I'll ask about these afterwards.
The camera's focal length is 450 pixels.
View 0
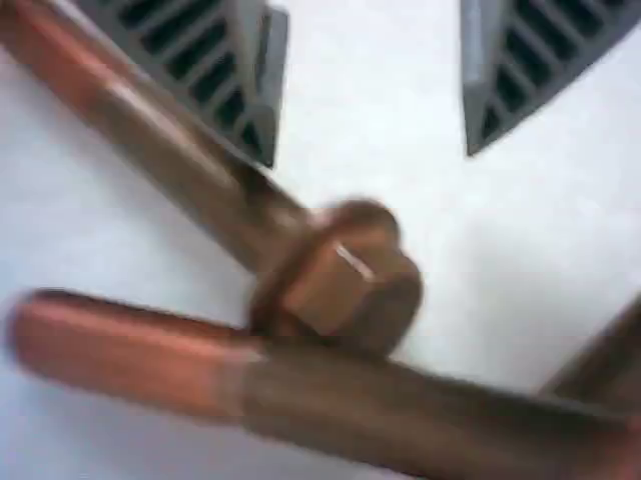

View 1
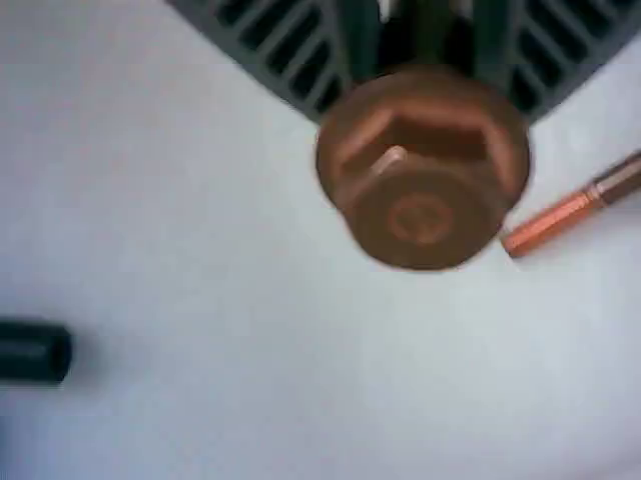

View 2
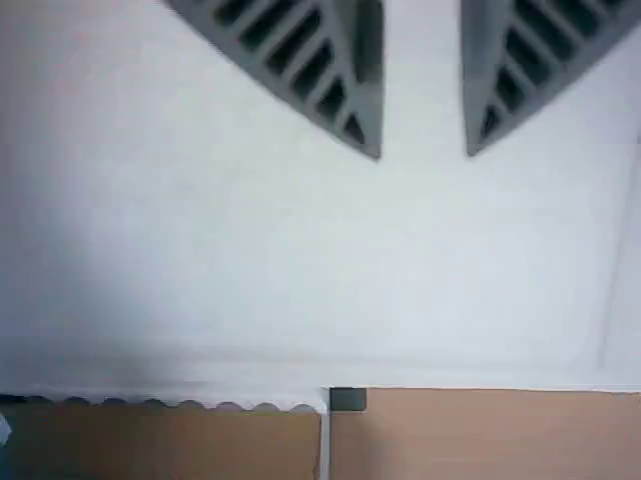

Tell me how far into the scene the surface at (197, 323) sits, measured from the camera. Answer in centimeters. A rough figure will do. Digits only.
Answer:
20
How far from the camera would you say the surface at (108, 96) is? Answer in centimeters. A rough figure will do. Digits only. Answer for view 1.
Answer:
27
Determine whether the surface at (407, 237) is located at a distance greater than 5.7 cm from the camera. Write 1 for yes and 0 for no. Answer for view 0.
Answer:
1
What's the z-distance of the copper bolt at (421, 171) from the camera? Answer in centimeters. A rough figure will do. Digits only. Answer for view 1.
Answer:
6
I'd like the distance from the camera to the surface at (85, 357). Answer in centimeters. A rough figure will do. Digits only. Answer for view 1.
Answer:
28
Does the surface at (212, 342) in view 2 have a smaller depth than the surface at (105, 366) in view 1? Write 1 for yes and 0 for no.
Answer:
1
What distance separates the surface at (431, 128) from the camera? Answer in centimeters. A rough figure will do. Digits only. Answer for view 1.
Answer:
6
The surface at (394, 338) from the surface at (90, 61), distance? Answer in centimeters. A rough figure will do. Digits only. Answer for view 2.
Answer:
17
